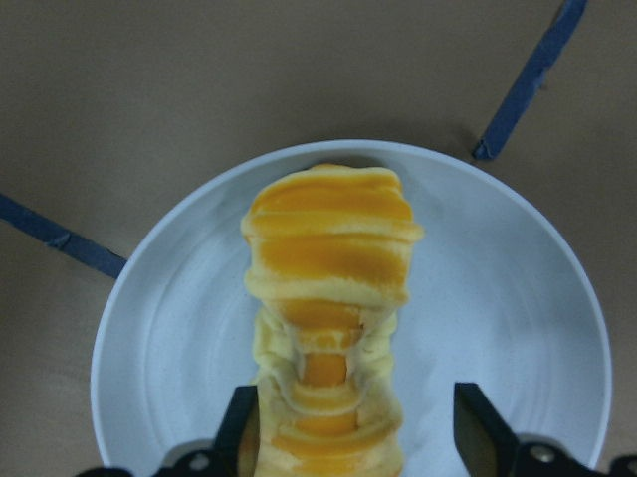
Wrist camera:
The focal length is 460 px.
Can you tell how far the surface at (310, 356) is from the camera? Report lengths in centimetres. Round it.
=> 15 centimetres.
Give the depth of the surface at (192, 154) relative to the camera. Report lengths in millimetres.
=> 194 millimetres.
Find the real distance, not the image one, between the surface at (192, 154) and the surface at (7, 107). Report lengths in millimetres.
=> 79 millimetres.
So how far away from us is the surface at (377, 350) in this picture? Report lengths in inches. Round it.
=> 7 inches.
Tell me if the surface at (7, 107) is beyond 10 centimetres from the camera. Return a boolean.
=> True
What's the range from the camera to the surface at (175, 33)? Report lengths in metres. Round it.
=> 0.19 metres.
